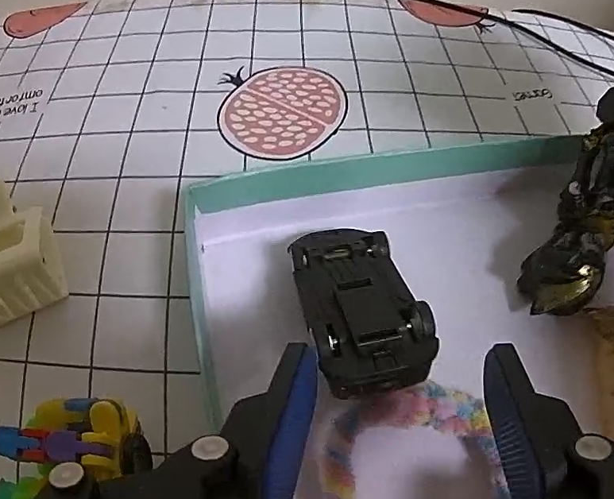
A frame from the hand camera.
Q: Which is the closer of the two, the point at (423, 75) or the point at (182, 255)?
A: the point at (182, 255)
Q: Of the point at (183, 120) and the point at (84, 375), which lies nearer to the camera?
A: the point at (84, 375)
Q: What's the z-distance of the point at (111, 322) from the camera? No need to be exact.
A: 0.17 m
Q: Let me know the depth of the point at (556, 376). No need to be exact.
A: 0.16 m
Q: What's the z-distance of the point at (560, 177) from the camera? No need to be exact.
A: 0.21 m
